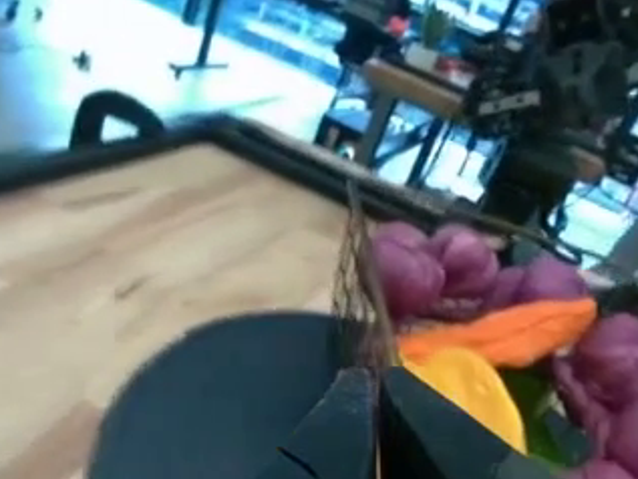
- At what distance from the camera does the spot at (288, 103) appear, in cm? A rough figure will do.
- Approximately 403 cm.
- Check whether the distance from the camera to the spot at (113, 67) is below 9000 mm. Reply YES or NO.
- YES.
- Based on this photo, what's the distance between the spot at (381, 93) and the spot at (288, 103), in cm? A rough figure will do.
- Looks like 204 cm.
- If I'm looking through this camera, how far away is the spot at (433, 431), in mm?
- 79 mm from the camera.
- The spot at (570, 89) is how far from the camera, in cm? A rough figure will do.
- Approximately 53 cm.
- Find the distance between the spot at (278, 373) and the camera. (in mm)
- I'd say 436 mm.
